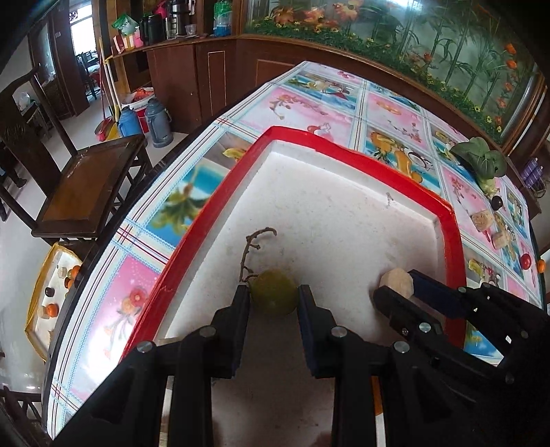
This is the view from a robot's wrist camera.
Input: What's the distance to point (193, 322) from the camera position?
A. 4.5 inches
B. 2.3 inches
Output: A. 4.5 inches
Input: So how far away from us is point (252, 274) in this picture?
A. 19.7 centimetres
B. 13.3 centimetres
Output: B. 13.3 centimetres
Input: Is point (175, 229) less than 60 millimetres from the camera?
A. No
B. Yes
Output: A. No
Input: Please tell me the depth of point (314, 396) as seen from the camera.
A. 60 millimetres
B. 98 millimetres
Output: B. 98 millimetres
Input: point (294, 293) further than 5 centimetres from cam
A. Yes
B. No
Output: A. Yes
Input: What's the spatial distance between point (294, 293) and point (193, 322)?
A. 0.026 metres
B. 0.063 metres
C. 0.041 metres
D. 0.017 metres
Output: B. 0.063 metres
